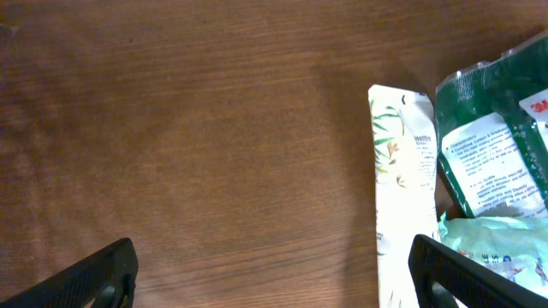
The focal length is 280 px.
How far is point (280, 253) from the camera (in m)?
0.234
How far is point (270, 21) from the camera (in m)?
0.244
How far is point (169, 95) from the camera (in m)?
0.242
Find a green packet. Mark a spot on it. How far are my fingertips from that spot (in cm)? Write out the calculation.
Where the fingertips would meet: pixel (271, 252), depth ≈ 9.5 cm
Green packet: pixel (491, 97), depth ≈ 22.2 cm
Ahead = object depth - fingertip depth = 22.2 - 9.5 = 12.7 cm
Right of the fingertips ≈ 17.6 cm
Down from the fingertips ≈ -8.0 cm
Total distance = √(ahead² + right² + down²) = √(12.7² + 17.6² + (-8.0)²) = 23.1 cm
